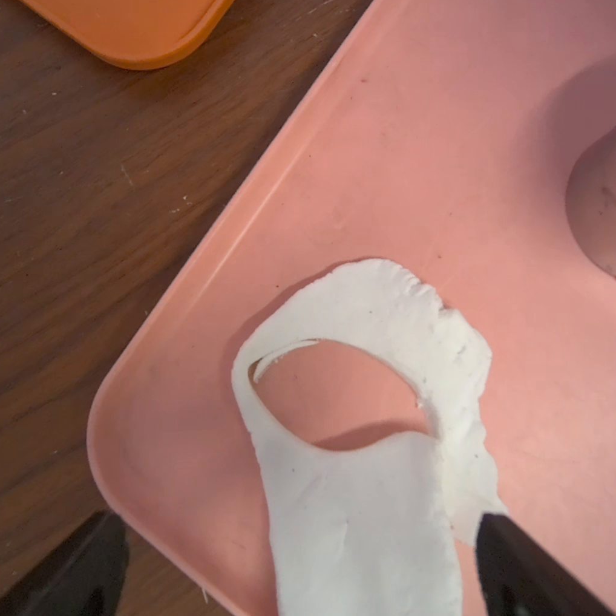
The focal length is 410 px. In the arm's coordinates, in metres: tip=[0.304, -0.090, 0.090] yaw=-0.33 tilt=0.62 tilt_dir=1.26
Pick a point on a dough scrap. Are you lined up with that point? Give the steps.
Dough scrap: pixel (361, 399)
Going straight down, the gripper lands at: (298, 428)
Offset right in the picture ≈ 0.026 m
Offset up in the picture ≈ 0.010 m
Picture right, in the arm's axes = (cos(yaw), sin(yaw)) = (cos(-0.33), sin(-0.33)) = (0.946, -0.324)
Picture up, in the arm's axes = (-sin(yaw), cos(yaw)) = (0.324, 0.946)
Move = offset right × picture right + offset up × picture up = 0.026 × (0.946, -0.324) + 0.010 × (0.324, 0.946) = (0.028, 0.001) m
Target = tip + move = (0.304, -0.090) + (0.028, 0.001) = (0.332, -0.089) m
Length of the move = √(0.028² + 0.001²) = 0.028 m
Lined up (within 0.02 m)? 0.028 ≥ 0.02, so no
